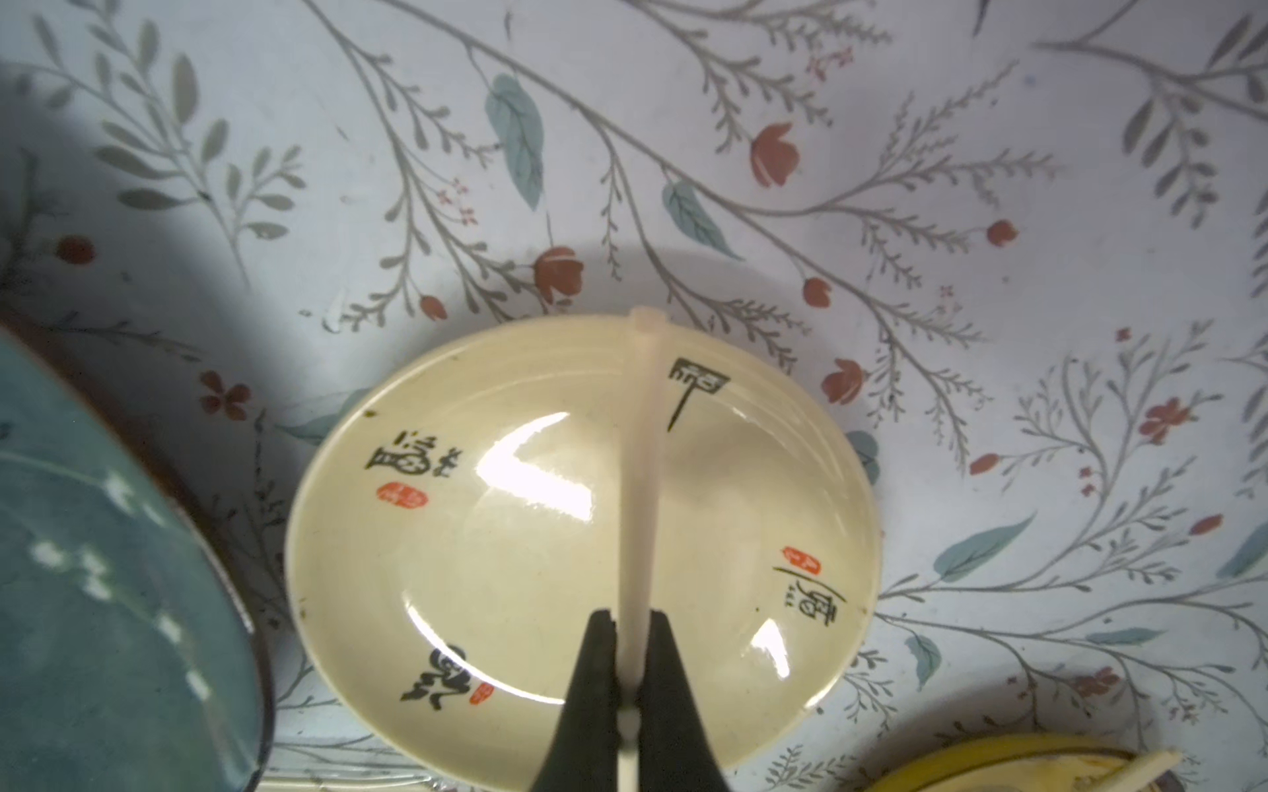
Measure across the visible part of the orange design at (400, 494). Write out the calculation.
Real size: about 1.2 cm
Edge pixels: (380, 487), (425, 504)
Apparent size = sqrt((425 - 380)^2 + (504 - 487)^2) = 48 px
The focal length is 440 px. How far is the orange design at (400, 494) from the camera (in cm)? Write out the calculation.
Depth = focal length * real size / apparent size = 440 * 1.2 / 48 = 11.0 cm
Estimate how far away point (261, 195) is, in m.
0.10
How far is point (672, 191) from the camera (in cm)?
10.0
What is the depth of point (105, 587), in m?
0.11
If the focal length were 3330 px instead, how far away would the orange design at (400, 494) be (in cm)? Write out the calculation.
Depth = focal length * real size / apparent size = 3330 * 1.2 / 48 = 83.2 cm
